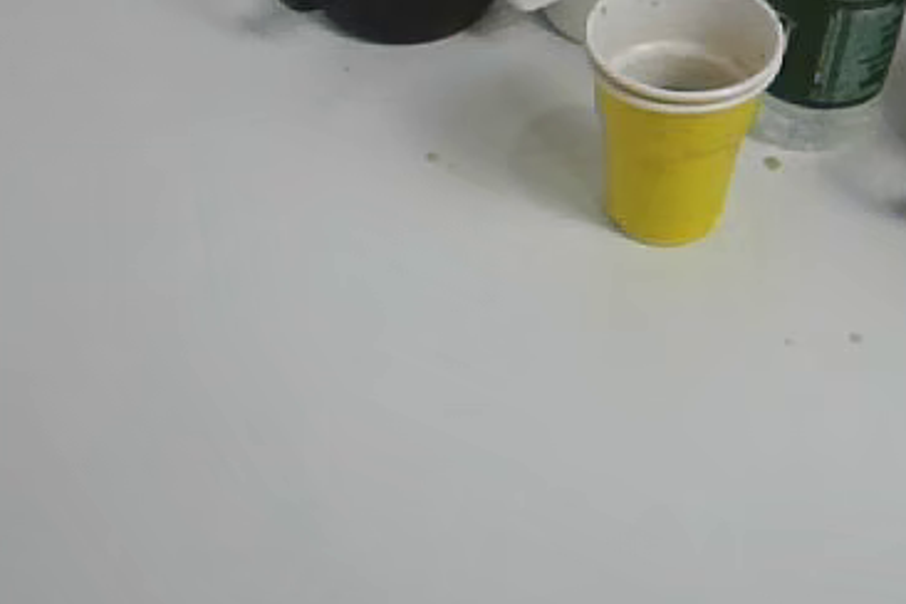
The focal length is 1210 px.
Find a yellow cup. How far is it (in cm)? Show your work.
Position in the image: (686, 48)
Edges: (600, 108), (756, 108)
Span in the image = 756 - 600 = 156 px
Actual span ~ 5.6 cm
Depth = focal length * actual span / span in the image = 1210 * 5.6 / 156 = 43.4 cm
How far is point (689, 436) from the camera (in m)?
0.43
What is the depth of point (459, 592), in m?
0.39
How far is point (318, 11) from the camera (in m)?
0.58
